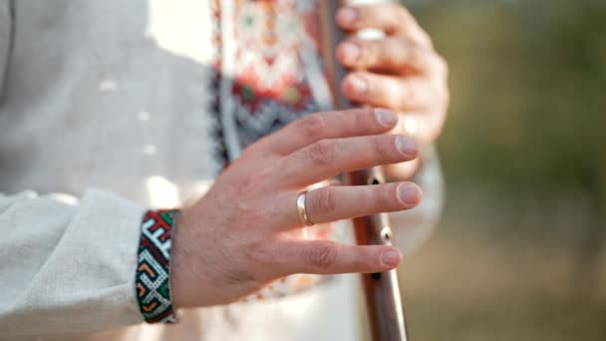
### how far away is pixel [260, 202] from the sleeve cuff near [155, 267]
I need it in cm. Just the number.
9.1

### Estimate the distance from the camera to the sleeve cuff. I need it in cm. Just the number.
68.6

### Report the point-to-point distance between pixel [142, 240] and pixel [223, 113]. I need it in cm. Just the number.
16.8

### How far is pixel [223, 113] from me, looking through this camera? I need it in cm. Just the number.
81.7

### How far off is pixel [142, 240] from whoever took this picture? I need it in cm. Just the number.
69.5

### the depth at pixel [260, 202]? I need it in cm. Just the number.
68.6

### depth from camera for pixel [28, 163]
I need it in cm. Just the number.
76.7

